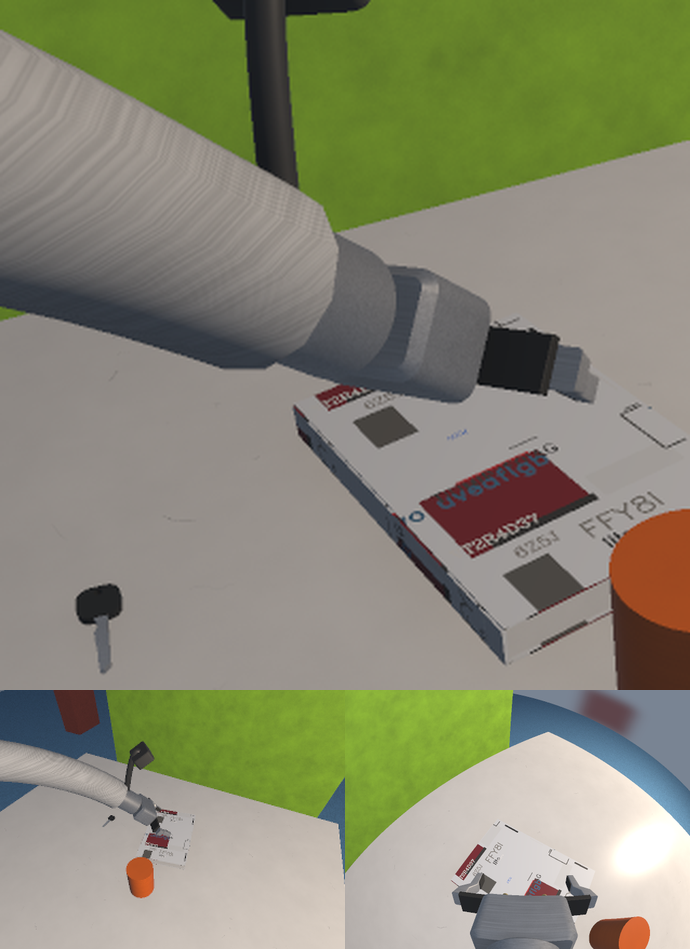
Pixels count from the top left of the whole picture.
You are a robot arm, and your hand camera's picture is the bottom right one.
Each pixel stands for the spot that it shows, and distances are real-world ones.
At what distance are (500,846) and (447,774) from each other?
487 mm

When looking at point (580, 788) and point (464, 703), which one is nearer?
point (580, 788)

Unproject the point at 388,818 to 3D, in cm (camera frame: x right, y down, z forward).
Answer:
(-49.3, -0.8, 45.7)

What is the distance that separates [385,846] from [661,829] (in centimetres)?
70.6

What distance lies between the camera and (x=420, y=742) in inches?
15.91

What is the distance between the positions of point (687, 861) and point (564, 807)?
1.459 feet

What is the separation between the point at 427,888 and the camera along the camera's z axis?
0.216 metres

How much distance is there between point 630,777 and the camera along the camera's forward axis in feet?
6.407

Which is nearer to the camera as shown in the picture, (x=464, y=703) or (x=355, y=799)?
(x=355, y=799)

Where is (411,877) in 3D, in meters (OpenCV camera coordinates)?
(-0.193, 0.101, 0.221)

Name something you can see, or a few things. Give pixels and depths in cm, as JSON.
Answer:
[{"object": "cylinder", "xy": [621, 936], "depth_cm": 11.9}, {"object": "book", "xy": [520, 866], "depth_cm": 23.2}]

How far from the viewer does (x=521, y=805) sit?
0.323 meters

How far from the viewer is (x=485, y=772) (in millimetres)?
376

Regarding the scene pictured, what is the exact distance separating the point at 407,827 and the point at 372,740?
29.8cm

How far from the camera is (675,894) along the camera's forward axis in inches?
8.18

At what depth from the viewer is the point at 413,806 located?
1.005 ft

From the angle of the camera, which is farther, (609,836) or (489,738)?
(489,738)

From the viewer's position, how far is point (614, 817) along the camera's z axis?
0.323 metres
